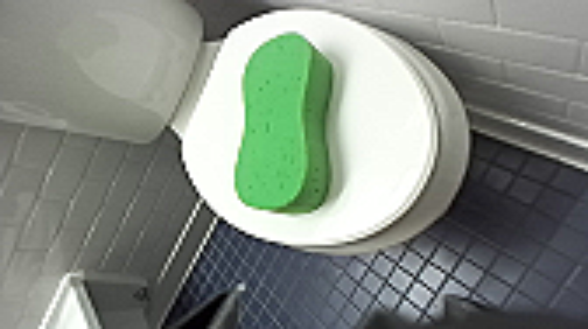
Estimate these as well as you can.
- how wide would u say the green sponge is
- Approximately 10.3 centimetres.
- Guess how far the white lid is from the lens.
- The camera is 36.8 centimetres from the white lid.
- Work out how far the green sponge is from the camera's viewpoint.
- About 36.6 centimetres from the camera.
